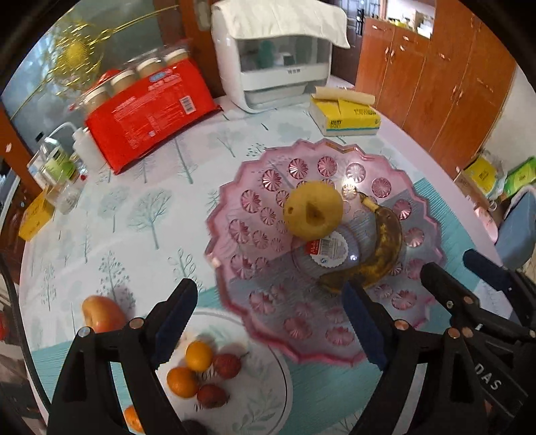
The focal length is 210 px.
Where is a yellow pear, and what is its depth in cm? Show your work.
Pixel: (313, 207)
Edges: (300, 238), (326, 184)
Size in pixels = sqrt((326 - 300)**2 + (238 - 184)**2) = 60 px
Actual size ~ 7.1 cm
Depth = focal length * actual size / size in pixels = 210 * 7.1 / 60 = 24.9 cm
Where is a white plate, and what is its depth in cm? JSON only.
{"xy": [267, 401], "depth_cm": 17.1}
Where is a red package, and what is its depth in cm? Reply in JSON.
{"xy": [164, 101], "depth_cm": 33.6}
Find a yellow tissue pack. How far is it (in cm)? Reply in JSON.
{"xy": [339, 116], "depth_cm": 33.9}
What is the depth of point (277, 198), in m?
0.270
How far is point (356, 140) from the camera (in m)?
0.371
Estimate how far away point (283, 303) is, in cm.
19.6
